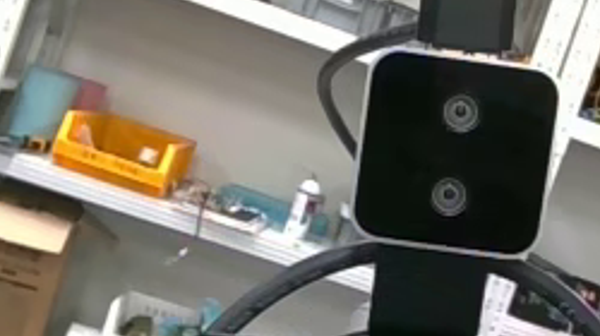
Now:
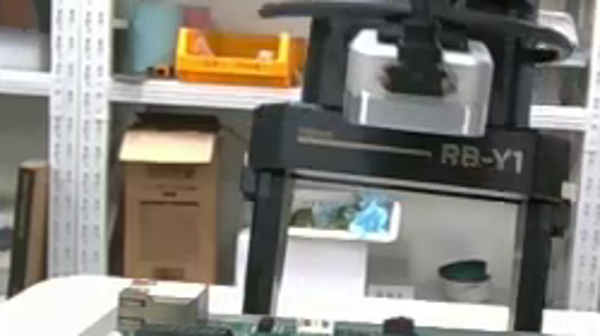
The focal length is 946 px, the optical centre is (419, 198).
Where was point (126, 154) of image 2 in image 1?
out of view
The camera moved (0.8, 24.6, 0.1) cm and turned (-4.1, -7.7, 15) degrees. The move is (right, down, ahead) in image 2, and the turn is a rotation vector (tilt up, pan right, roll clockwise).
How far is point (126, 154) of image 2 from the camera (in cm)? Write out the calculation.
Same point in image 1: out of view, so can't triangulate
Depth by eye ≈ 245.3 cm
